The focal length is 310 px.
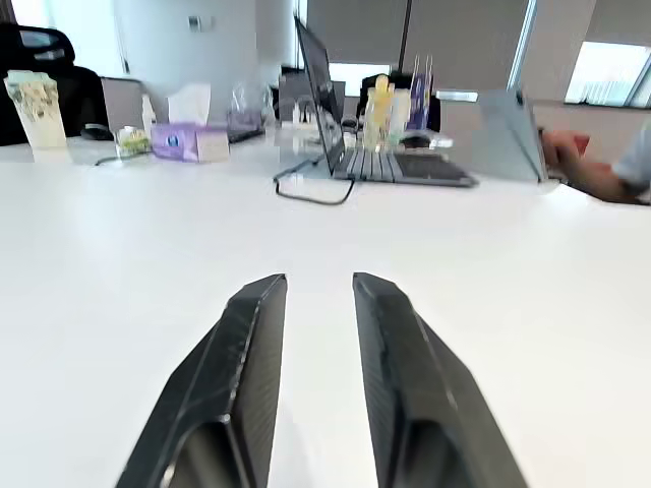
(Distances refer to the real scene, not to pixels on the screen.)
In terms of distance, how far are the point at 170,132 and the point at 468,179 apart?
0.612 meters

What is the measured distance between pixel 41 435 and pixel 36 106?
0.797 meters

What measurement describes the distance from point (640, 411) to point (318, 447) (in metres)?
0.181

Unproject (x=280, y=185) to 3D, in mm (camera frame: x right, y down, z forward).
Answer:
(-73, -128, 513)

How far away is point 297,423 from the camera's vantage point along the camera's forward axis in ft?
0.480

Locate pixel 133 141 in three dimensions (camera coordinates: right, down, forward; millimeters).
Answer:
(-421, -267, 685)

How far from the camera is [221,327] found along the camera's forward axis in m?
0.067

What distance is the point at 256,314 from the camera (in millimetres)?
70

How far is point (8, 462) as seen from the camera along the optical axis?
0.120 m

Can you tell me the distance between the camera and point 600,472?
0.439ft

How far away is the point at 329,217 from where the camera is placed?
15.91 inches

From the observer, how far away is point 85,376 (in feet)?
0.540

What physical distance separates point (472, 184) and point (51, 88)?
90.4cm

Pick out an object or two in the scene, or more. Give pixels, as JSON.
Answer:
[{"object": "laptop", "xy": [336, 121]}]

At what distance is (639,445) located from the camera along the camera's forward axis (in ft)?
0.481
